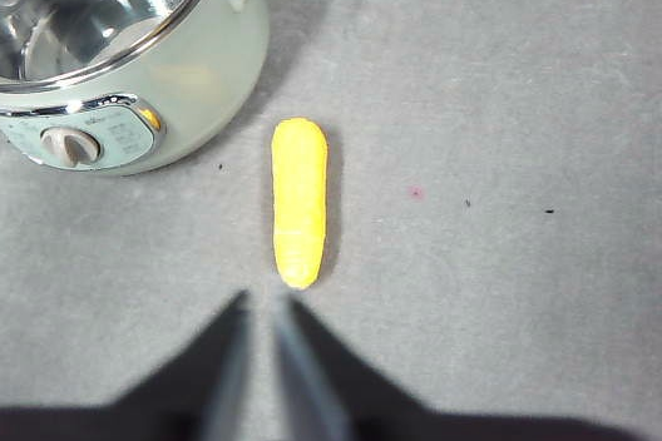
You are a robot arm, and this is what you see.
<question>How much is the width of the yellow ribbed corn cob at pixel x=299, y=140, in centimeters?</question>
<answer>roughly 3.6 centimeters</answer>
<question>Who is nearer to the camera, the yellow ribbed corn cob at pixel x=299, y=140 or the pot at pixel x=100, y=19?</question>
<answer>The yellow ribbed corn cob, it seems.</answer>
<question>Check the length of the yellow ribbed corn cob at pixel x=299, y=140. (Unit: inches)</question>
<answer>Around 5.1 inches long.</answer>
